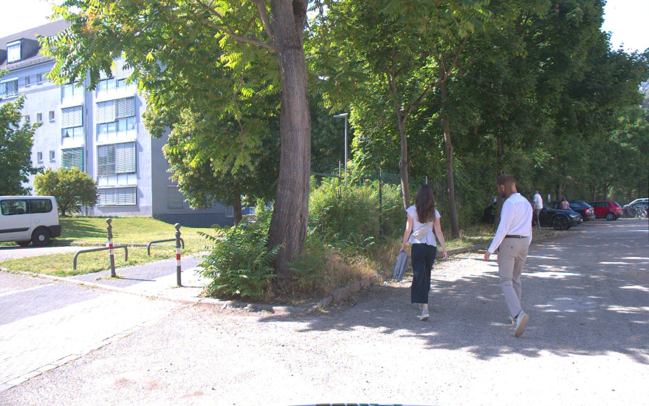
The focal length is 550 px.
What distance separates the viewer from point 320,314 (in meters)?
7.14

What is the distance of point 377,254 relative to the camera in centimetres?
1191

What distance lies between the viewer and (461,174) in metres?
28.4

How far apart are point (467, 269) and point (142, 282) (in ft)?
21.5

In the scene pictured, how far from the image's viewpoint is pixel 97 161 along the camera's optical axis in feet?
135

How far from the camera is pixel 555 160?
36621 mm

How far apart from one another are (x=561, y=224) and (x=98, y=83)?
23.8 metres

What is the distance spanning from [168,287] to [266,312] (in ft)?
9.24

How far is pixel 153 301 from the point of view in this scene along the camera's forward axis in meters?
8.28

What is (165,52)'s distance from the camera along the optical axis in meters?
7.89

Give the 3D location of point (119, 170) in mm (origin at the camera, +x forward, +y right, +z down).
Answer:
(39719, -15322, -2011)

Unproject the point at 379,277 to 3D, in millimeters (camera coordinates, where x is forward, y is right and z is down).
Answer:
(9754, 891, 1326)

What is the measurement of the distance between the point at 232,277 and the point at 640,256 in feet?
33.8

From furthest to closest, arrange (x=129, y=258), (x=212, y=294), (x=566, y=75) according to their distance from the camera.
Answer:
(x=566, y=75)
(x=129, y=258)
(x=212, y=294)

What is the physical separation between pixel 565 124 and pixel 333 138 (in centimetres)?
969

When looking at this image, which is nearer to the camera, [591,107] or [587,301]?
[587,301]

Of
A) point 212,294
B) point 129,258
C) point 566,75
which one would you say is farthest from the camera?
point 566,75

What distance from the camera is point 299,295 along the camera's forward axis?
781 centimetres

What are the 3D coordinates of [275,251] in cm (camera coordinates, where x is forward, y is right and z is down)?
(789, -78, 71)

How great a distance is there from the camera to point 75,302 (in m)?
8.23

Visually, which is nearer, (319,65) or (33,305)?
(33,305)

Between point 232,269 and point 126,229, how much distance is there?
24706 millimetres

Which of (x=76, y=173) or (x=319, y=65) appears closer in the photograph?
(x=319, y=65)
